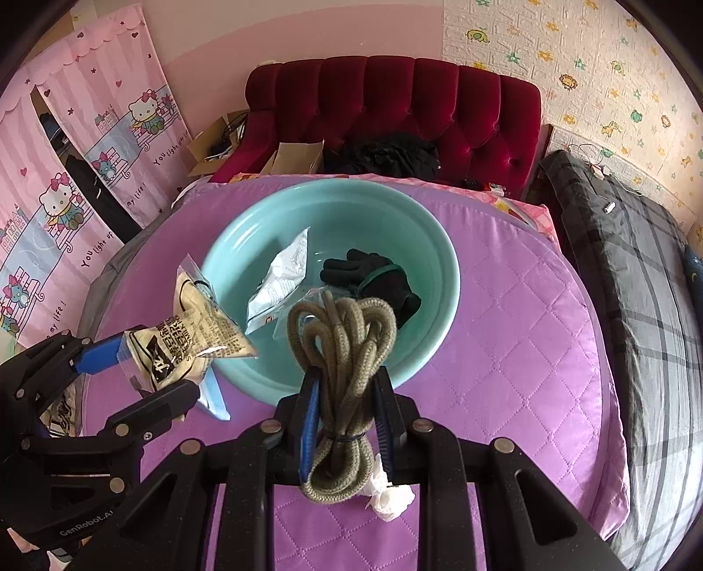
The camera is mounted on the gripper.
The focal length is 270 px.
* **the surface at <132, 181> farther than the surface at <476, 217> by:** 506 mm
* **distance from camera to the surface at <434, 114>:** 805 mm
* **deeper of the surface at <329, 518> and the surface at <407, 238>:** The surface at <407, 238>
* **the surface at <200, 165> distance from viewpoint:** 1017 mm
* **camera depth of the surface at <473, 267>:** 342 mm
